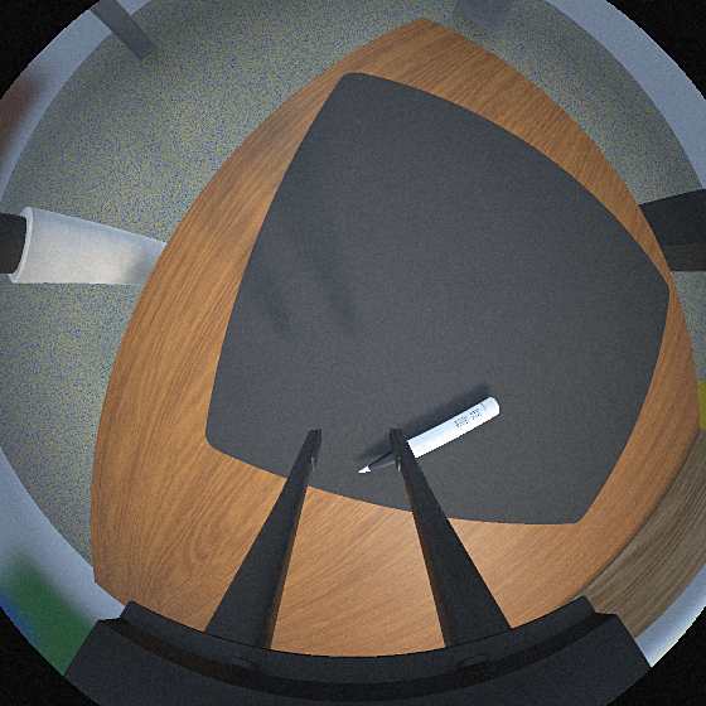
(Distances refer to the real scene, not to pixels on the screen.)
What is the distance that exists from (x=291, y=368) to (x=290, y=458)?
0.200ft

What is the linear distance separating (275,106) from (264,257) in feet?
4.425

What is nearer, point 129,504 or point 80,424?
point 129,504

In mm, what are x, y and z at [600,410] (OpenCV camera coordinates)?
(219, 51, 164)

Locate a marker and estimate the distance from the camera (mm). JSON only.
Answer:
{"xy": [443, 433], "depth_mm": 151}

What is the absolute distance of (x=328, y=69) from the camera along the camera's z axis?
4.70 inches

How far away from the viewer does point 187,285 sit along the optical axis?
146 millimetres

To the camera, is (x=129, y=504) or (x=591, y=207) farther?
(x=129, y=504)

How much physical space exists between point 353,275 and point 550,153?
0.192 m

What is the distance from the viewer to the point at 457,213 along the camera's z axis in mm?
140

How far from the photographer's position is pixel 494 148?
0.131 metres

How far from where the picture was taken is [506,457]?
168 millimetres

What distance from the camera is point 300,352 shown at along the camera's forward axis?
0.503ft

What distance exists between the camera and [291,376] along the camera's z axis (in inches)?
6.13

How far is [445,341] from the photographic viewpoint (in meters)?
0.153

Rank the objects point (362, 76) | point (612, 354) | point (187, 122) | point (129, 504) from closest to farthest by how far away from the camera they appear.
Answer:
1. point (362, 76)
2. point (612, 354)
3. point (129, 504)
4. point (187, 122)

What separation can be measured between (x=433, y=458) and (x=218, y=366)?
5.95 inches

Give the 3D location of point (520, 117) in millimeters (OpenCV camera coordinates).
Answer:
(131, -184, 125)
